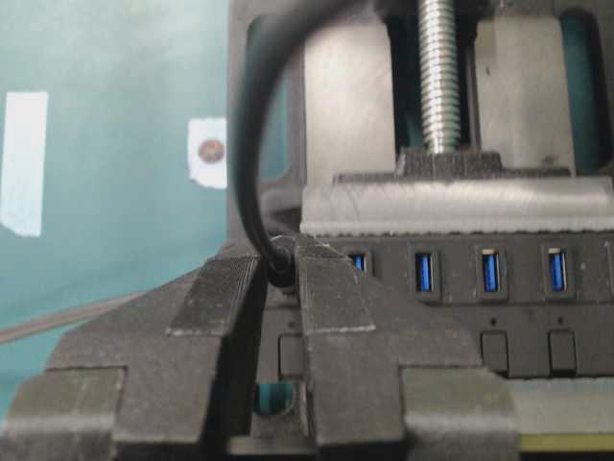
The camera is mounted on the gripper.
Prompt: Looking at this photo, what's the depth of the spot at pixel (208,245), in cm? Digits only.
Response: 25.2

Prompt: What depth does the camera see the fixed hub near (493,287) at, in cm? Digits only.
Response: 19.3

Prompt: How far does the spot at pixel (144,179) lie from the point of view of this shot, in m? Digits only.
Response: 0.258

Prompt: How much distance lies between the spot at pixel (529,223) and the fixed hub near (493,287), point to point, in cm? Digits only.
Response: 2.4

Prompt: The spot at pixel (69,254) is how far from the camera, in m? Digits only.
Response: 0.253

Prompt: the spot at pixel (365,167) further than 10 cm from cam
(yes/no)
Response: yes

